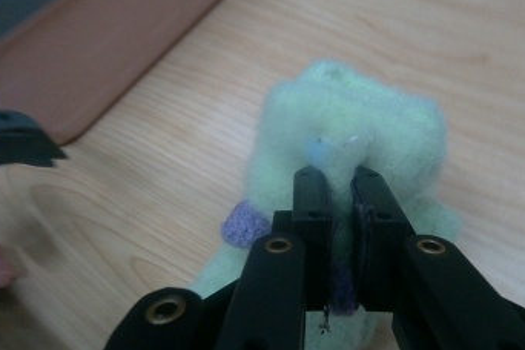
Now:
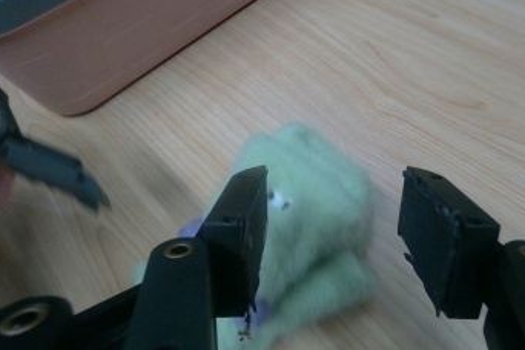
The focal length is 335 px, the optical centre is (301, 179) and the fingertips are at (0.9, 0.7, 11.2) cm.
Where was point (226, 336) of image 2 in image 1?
[311, 331]
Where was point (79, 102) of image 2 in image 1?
[66, 127]
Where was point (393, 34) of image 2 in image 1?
[380, 5]
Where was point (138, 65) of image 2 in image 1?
[124, 76]
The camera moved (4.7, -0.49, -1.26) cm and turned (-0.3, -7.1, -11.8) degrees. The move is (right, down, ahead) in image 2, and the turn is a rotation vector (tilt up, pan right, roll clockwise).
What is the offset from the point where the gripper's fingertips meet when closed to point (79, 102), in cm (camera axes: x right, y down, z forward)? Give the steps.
Same point in image 1: (66, 127)
Lens distortion: small
With the camera's turn undone = (66, 127) rotated by (0.3, 7.1, 11.8) degrees = (137, 89)
Disparity in x = 137 - 79 = 58 px
Pixels from centre = 137 - 301 = -164 px
Depth = (focal length * move right - pixels from centre * move ahead) / disparity = (335 * 4.7 - (-164) * (-1.26)) / 58 = (1574.5 - 206.64) / 58 = 1367.86 / 58 = 23.6 cm
Right of the camera ≈ -15.8 cm
Down from the camera ≈ -5.5 cm
From the fingertips = (right, down, depth) - fingertips = (-15.8, -5.5, 23.6) - (0.9, 0.7, 11.2) = (-16.7, -6.2, 12.4) cm
Would the fingertips close on that exact spot? no
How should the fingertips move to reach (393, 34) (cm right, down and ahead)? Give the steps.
Same point in image 1: (380, 5)
Lens distortion: small
With the camera's turn undone = (380, 5) rotated by (0.3, 7.1, 11.8) degrees = (462, 20)
Disparity in x = 462 - 393 = 69 px
Pixels from centre = 462 - 301 = 161 px
Depth = (focal length * move right - pixels from centre * move ahead) / disparity = (335 * 4.7 - 161 * (-1.26)) / 69 = (1574.5 - (-202.86)) / 69 = 1777.36 / 69 = 25.8 cm
Right of the camera = (x - centre x) * depth / focal length = (393 - 301) * 25.8 / 335 = 7.1 cm
Down from the camera = (y - centre y) * depth / focal length = (34 - 179) * 25.8 / 335 = -11.2 cm
From the fingertips = (right, down, depth) - fingertips = (7.1, -11.2, 25.8) - (0.9, 0.7, 11.2) = (6.2, -11.9, 14.6) cm
Would the fingertips close on that exact spot? no
